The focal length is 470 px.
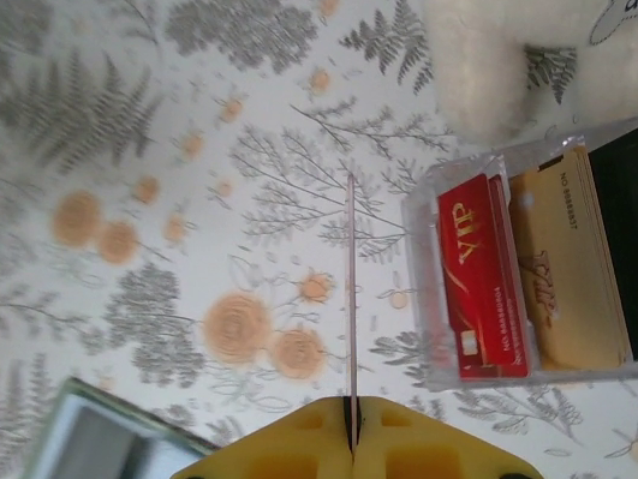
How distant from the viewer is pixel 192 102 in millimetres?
327

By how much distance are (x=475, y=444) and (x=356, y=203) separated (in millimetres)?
214

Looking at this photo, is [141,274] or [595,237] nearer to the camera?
[595,237]

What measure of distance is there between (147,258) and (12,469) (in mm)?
156

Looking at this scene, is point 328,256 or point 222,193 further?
point 222,193

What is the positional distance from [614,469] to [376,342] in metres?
0.127

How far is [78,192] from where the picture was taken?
33.9 centimetres

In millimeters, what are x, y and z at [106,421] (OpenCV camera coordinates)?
(-128, 111, 288)

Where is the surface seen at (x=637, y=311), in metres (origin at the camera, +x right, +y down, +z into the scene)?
(0.122, 0.028, 0.172)

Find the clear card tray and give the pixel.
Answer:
[422, 303]

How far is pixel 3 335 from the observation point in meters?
0.329

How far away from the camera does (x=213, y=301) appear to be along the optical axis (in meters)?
0.288

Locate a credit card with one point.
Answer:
(350,292)

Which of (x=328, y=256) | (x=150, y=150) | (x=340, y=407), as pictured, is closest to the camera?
(x=340, y=407)

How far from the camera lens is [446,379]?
9.41 inches

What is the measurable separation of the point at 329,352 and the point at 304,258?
0.056 meters

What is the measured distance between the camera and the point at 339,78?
11.74 inches

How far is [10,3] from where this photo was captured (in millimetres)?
408

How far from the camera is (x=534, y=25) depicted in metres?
0.193
